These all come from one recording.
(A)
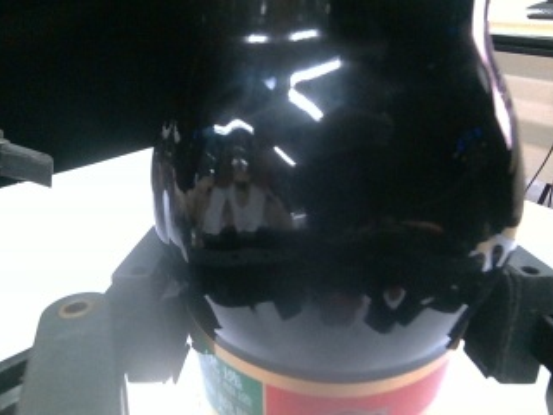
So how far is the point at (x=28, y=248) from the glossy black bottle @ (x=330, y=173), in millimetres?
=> 369 millimeters
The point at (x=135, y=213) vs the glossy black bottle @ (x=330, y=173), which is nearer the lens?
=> The glossy black bottle @ (x=330, y=173)
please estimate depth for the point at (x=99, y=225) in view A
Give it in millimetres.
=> 363 millimeters
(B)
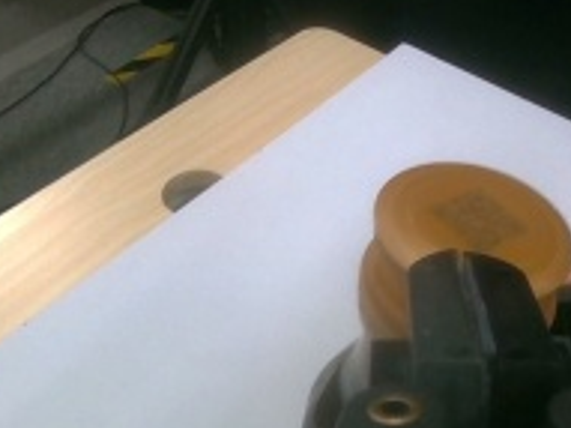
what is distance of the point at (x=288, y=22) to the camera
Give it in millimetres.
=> 1524 millimeters
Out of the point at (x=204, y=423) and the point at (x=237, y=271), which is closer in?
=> The point at (x=204, y=423)
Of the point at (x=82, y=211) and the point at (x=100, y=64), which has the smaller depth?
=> The point at (x=82, y=211)
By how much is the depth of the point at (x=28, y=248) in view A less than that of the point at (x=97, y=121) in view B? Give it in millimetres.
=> 1309 millimeters
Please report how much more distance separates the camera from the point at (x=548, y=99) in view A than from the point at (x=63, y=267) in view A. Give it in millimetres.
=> 911 millimeters
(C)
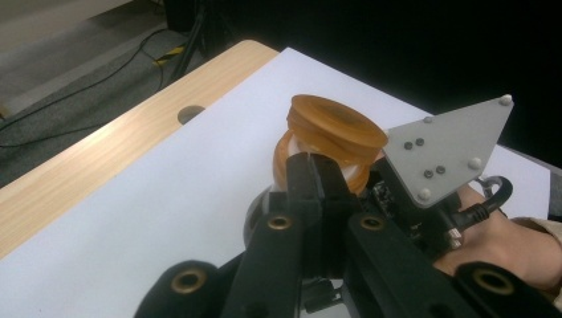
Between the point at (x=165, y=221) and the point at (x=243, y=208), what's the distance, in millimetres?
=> 92 millimeters
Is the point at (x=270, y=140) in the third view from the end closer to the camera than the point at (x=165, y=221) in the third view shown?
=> Yes
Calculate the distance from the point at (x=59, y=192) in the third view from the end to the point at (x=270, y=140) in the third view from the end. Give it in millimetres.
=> 446 millimeters
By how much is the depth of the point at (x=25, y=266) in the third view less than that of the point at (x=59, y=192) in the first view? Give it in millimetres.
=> 134 millimeters
